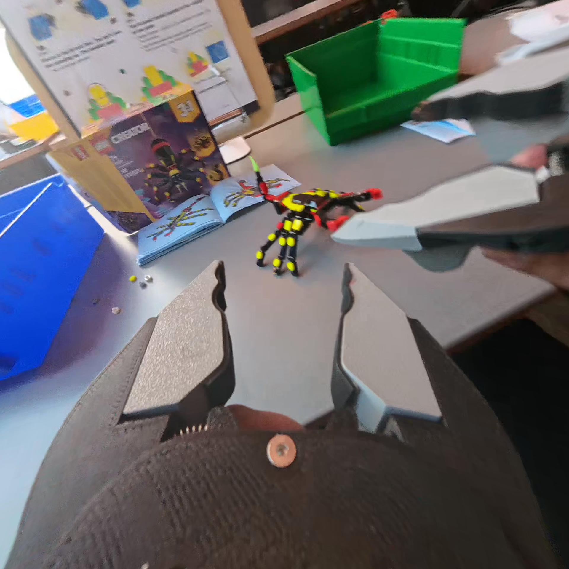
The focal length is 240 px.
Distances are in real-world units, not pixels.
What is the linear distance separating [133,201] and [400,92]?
1.444 ft

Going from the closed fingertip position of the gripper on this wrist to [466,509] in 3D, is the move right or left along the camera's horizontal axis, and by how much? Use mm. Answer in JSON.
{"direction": "right", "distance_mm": 33}

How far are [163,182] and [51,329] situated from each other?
0.807ft

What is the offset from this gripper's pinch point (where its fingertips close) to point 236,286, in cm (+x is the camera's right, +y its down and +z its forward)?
(-5.3, 1.7, 11.3)

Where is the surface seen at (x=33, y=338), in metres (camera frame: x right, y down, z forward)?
(-0.276, 0.060, 0.262)

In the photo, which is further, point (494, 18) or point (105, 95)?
point (494, 18)

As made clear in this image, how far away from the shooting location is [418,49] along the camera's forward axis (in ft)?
1.36

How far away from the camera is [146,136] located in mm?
323

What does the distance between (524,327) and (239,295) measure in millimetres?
342

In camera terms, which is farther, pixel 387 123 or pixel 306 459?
pixel 387 123

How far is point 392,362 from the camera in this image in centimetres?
7.3

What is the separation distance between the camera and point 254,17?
2.05 m

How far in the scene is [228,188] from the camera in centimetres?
38.9

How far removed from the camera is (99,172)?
327 mm

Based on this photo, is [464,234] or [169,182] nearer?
[464,234]

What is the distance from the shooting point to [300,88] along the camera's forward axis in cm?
49.4

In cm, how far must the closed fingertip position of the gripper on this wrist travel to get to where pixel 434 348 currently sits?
9.6

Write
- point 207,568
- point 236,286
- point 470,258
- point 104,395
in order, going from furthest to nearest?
1. point 236,286
2. point 470,258
3. point 104,395
4. point 207,568

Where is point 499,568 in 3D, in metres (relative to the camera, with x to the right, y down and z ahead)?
(0.033, 0.044, 0.037)

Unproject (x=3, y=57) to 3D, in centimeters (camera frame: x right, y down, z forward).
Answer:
(-314.3, -253.1, 266.6)

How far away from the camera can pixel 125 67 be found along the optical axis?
36.3 centimetres

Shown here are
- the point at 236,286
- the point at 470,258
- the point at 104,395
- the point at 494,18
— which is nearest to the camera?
the point at 104,395

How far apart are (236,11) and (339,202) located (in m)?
0.41

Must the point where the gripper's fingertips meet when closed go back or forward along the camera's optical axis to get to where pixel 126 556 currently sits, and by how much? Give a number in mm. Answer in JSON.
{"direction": "back", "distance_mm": 115}

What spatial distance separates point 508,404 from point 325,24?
7.280ft

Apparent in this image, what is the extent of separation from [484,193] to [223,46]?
0.49m

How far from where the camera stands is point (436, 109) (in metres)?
0.16
